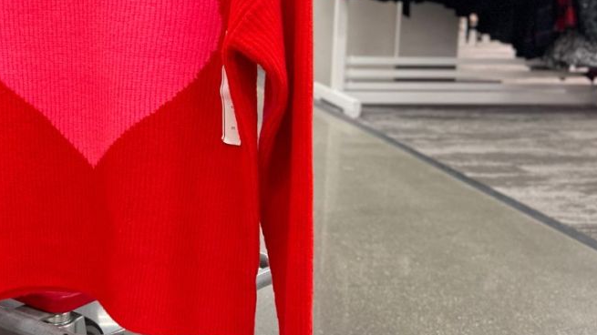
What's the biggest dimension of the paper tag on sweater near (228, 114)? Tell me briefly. It comes to about 8.2 cm.
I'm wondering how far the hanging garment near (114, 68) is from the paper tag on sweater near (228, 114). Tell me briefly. Close to 14.1 cm.
